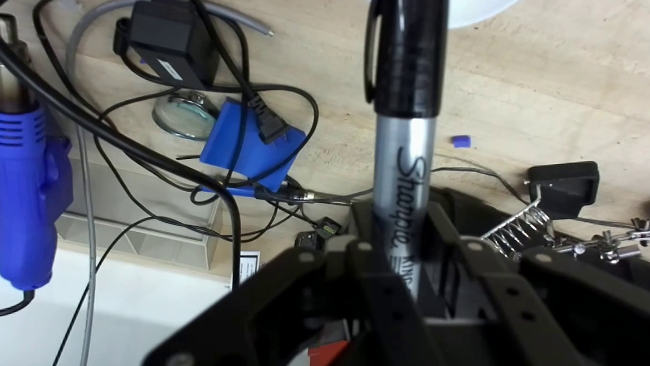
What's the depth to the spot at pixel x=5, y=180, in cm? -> ~30.2 centimetres
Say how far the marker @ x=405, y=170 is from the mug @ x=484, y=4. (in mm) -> ~72 millimetres
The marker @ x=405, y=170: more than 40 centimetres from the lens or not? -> No
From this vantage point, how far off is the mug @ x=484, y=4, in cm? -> ~15.6 centimetres
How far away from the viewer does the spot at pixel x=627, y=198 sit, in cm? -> ~39.7 centimetres
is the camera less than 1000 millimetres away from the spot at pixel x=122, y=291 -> Yes
